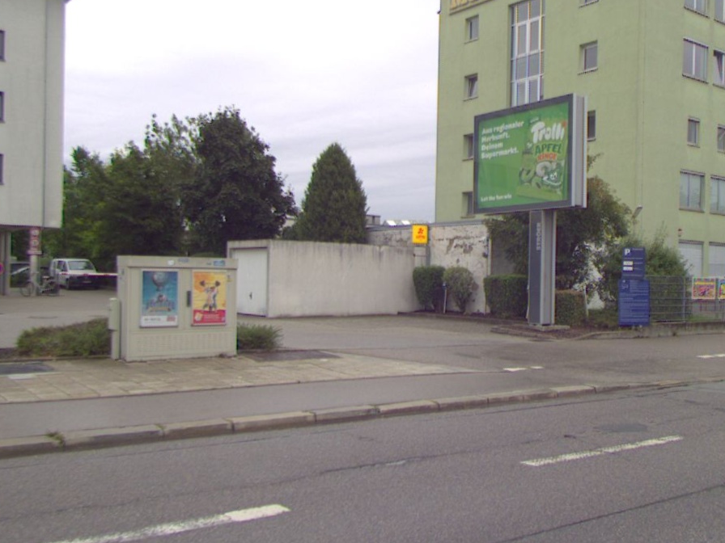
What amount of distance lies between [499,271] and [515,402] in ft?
51.9

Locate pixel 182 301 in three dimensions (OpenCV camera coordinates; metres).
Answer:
(-2.94, 0.49, 13.33)

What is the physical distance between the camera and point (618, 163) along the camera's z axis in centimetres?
3806

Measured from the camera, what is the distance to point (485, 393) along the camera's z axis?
11.3m

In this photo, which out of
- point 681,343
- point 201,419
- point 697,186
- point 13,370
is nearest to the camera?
point 201,419

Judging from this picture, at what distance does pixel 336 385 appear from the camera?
1143 centimetres

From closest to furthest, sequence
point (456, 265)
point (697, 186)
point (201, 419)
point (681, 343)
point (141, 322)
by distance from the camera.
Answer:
point (201, 419) < point (141, 322) < point (681, 343) < point (456, 265) < point (697, 186)

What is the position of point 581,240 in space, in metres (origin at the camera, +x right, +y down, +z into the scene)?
(6.62, -0.90, 23.96)

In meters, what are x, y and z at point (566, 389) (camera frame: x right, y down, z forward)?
(3.12, 1.74, 12.10)

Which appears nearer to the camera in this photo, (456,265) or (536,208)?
(536,208)

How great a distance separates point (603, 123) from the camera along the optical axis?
127 feet

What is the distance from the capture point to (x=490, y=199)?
895 inches

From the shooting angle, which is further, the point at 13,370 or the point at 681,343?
the point at 681,343

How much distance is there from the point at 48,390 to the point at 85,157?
52.9 m

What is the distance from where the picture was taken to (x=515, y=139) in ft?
71.9

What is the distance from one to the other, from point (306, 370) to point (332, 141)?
2049 centimetres

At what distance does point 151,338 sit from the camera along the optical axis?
13.0m

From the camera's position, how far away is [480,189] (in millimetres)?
22998

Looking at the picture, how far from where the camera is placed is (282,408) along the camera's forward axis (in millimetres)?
9624

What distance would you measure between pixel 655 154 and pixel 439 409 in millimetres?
31192

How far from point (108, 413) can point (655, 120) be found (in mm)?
34576

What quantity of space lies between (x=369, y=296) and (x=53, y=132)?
20.1 m

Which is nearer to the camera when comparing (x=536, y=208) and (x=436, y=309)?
(x=536, y=208)
